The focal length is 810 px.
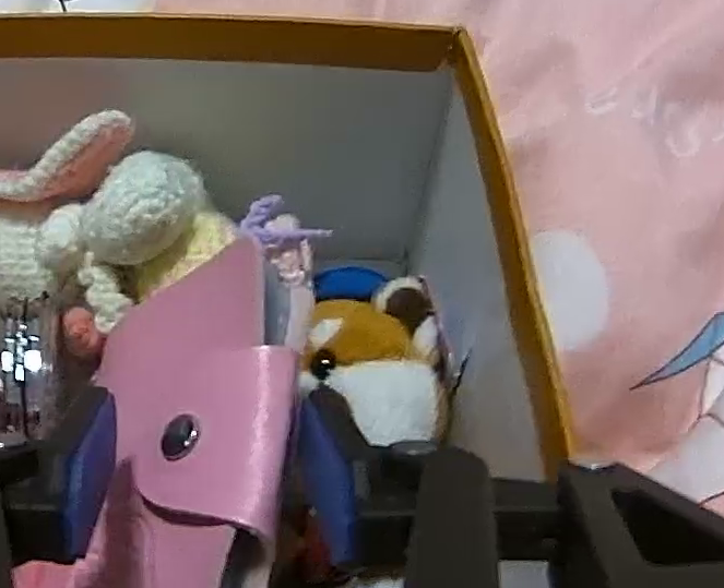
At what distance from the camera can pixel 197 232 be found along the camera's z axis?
0.238 meters

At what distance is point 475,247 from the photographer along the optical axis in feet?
0.750

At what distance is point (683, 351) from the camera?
0.241 metres

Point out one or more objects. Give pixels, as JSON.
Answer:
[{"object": "pink pouch", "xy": [204, 419]}]

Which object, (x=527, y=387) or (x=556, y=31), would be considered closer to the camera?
(x=527, y=387)

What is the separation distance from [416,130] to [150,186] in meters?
0.093

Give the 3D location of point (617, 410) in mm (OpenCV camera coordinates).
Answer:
(78, 36, 238)

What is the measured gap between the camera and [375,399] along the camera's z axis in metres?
0.215

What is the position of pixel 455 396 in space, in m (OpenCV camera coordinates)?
(0.028, 0.030, 0.237)

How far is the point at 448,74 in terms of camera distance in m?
0.251

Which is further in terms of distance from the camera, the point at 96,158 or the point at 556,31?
the point at 556,31

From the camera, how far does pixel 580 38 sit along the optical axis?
1.012ft

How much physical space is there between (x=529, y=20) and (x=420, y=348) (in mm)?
165

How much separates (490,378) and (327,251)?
12.2 centimetres

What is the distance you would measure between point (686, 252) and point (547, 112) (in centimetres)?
7.4

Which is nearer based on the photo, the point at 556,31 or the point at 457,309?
the point at 457,309

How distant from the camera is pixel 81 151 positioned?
237 mm

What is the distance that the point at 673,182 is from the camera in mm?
258
